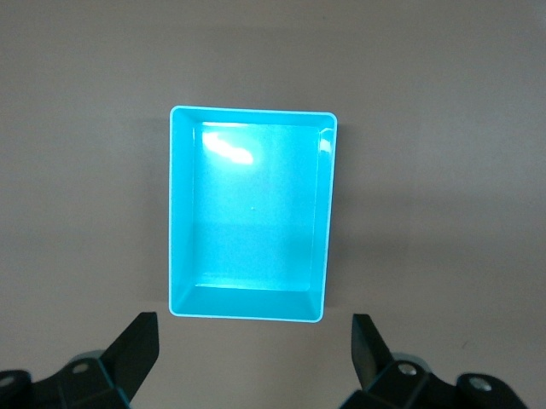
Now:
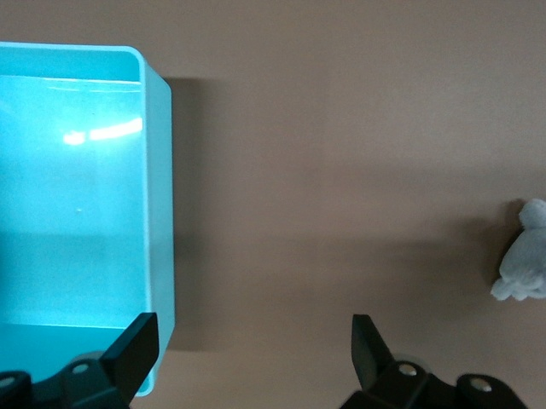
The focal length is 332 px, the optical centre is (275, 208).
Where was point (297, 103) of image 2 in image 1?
[400, 140]
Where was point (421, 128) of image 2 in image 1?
[478, 156]
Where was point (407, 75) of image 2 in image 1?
[470, 124]
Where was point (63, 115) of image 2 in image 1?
[251, 146]
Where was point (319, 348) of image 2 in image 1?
[408, 304]
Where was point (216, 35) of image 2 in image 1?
[352, 98]
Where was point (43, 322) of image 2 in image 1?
[220, 285]
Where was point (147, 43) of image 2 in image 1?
[308, 102]
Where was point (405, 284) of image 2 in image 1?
[467, 259]
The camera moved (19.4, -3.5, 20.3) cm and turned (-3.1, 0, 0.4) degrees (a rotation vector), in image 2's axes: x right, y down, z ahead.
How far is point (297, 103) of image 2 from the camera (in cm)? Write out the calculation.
In image 1: (400, 140)
Lens distortion: small
Without the rotation = (400, 140) rotated by (3.1, 0, -0.4) degrees = (401, 120)
Parallax in x = 401 - 297 = 104 px
Pixels from centre = 401 - 275 = 126 px
Depth = (focal length * move right - pixels from centre * move ahead) / parallax = (332 * 19.4 - 126 * 20.3) / 104 = (6440.8 - 2557.8) / 104 = 3883 / 104 = 37.3 cm
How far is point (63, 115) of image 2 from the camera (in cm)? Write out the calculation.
In image 1: (251, 146)
Lens distortion: small
Without the rotation = (251, 146) rotated by (3.1, 0, -0.4) degrees = (250, 127)
Parallax in x = 250 - 63 = 187 px
Pixels from centre = 250 - 275 = -25 px
Depth = (focal length * move right - pixels from centre * move ahead) / parallax = (332 * 19.4 - (-25) * 20.3) / 187 = (6440.8 - (-507.5)) / 187 = 6948.3 / 187 = 37.2 cm
